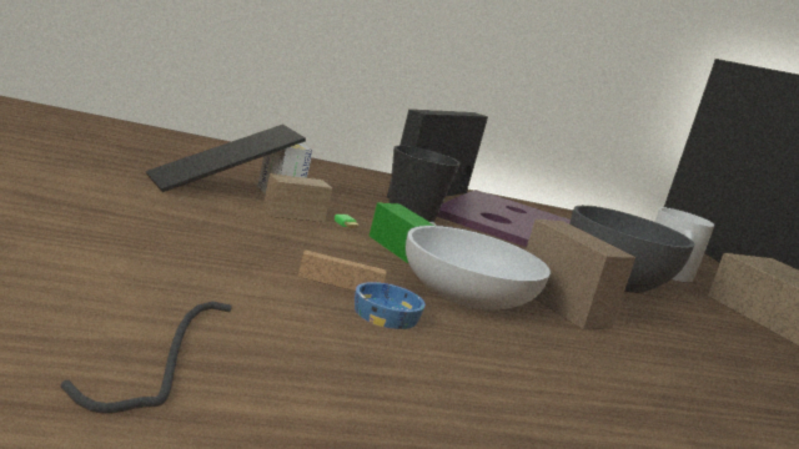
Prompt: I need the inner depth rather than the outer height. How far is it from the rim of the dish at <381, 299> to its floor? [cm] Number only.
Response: 1.3

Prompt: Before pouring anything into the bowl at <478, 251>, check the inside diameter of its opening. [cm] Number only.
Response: 13.6

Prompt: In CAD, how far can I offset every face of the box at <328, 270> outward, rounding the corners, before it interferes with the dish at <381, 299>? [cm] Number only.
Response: 0.9

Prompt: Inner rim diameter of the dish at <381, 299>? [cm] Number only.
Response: 5.5

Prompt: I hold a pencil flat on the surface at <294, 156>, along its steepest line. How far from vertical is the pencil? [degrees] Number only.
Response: 0

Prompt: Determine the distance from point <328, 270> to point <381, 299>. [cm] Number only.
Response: 5.5

